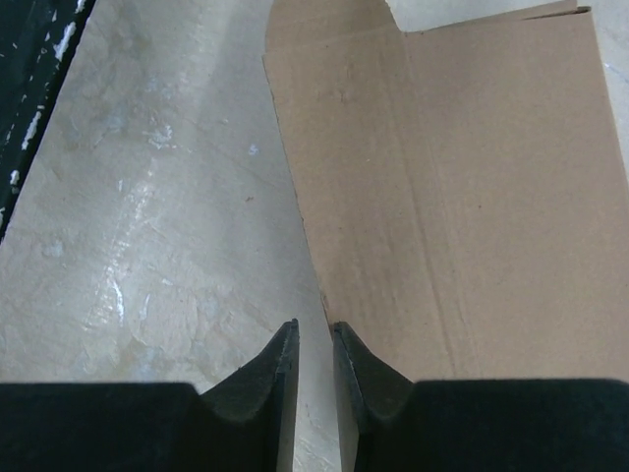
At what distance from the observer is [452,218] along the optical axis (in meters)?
0.156

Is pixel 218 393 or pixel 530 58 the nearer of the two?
pixel 218 393

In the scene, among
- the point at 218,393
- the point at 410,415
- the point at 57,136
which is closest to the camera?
the point at 410,415

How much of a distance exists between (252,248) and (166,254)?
0.042 metres

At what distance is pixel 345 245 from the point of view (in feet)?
0.498

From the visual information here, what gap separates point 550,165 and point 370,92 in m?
0.078

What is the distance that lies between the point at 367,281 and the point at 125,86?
15.4 cm

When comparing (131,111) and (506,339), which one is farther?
(131,111)

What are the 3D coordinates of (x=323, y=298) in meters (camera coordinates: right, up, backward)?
(0.003, -0.022, -0.153)

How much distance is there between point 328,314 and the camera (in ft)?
0.504

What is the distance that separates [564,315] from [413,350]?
0.064 metres

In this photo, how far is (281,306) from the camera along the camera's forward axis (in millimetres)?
217

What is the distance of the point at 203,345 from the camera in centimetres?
21.5

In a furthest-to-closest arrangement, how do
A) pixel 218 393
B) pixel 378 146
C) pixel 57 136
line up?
1. pixel 57 136
2. pixel 378 146
3. pixel 218 393

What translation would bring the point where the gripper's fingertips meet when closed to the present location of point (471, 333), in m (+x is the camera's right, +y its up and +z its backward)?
(0.058, -0.008, -0.010)

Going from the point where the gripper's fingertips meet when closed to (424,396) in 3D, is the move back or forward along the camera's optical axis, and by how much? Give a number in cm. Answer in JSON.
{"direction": "back", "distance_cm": 11.0}

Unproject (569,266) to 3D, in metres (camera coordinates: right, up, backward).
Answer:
(0.101, -0.012, -0.166)

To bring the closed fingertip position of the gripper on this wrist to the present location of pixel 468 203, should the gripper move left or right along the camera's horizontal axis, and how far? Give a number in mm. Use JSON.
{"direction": "right", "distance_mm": 56}

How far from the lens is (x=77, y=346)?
21.1 centimetres

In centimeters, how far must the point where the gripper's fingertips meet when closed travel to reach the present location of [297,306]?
7.1

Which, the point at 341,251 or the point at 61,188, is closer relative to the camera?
the point at 341,251

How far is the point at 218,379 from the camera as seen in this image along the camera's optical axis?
0.216 meters

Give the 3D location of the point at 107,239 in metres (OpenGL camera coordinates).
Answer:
(-0.102, -0.002, -0.211)

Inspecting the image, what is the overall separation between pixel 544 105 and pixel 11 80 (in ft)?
0.782

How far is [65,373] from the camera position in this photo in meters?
0.210

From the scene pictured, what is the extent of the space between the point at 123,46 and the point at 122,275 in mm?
112

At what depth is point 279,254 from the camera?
0.217m
